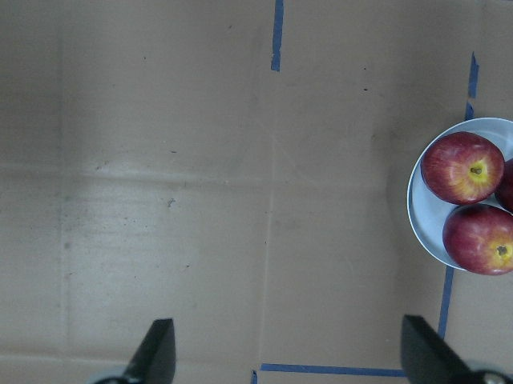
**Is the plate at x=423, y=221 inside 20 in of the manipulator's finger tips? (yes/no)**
yes

